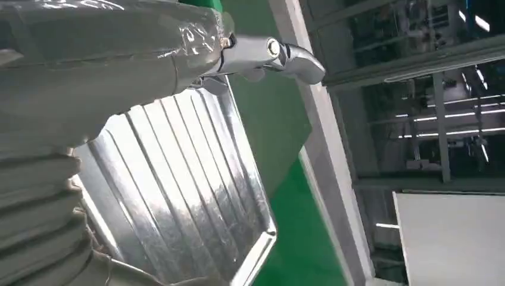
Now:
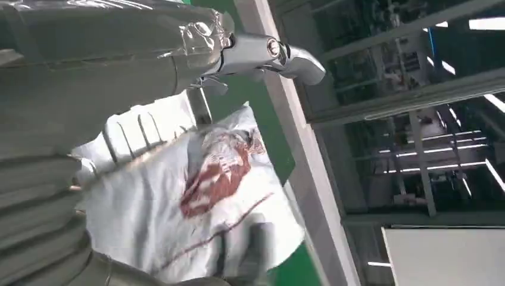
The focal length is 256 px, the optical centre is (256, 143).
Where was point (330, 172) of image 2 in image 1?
[343, 136]
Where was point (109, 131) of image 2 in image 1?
hidden
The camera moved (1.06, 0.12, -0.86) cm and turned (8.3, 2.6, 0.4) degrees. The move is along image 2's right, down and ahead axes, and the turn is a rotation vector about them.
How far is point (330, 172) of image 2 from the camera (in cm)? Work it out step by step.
Match in image 1: (343, 136)
Lens distortion: small
With the camera's turn undone = (343, 136) rotated by (-8.3, -2.6, -0.4) degrees = (331, 173)
Disparity in x = 331 - 330 = 1 px, too small to triangulate
Depth ≈ 240.0 cm
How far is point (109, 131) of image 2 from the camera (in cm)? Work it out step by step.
Match in image 1: hidden, so can't triangulate
Depth ≈ 24.8 cm
